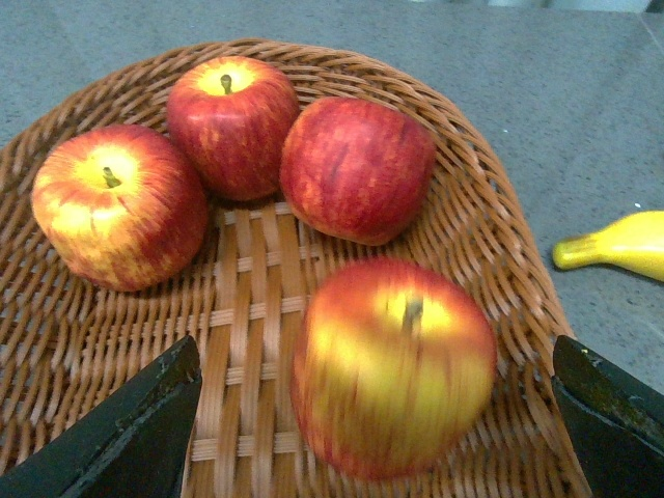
If the banana were removed, would the number of items to the right of the gripper, from the camera's view, go down? -> yes
Which is horizontally closer to the image's right edge, the banana or the apple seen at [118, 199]? -> the banana
Fill the blank with left or right so the sentence is correct for the camera view: 'The gripper is not to the ___ of the apple.' -> left
